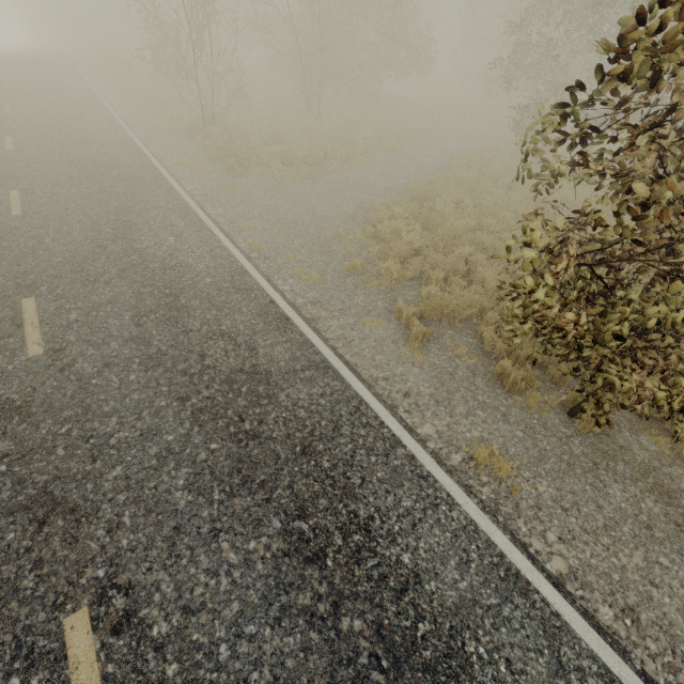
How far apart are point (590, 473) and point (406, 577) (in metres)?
3.05

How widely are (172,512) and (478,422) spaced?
4.09 m

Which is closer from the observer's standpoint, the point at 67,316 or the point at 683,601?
the point at 683,601

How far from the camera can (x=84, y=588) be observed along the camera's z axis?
297 centimetres

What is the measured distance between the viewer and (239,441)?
13.6ft

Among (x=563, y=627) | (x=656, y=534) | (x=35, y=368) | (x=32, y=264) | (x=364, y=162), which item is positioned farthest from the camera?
(x=364, y=162)

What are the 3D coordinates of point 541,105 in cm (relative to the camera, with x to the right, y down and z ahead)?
(178, -212, 306)

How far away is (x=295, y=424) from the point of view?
4445 millimetres

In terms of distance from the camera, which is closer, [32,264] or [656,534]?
[656,534]

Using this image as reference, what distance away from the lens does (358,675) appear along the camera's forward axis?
9.08 feet

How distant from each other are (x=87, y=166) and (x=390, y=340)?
1055cm

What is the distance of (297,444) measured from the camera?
4.24 metres

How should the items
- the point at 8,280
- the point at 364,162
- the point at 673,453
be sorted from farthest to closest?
the point at 364,162 > the point at 8,280 > the point at 673,453

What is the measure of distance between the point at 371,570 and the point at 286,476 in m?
1.29

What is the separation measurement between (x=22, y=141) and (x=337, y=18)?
1819cm

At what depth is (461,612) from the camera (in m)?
3.18

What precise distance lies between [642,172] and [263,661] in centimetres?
467

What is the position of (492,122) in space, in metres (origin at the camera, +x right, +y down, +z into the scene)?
(10.67, -15.60, 24.30)

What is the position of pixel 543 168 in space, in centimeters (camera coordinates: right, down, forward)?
(163, -141, 277)

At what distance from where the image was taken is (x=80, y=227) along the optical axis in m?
7.44

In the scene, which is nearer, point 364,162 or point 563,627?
point 563,627

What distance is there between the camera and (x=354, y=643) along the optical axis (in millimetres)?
2910

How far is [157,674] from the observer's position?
2641mm
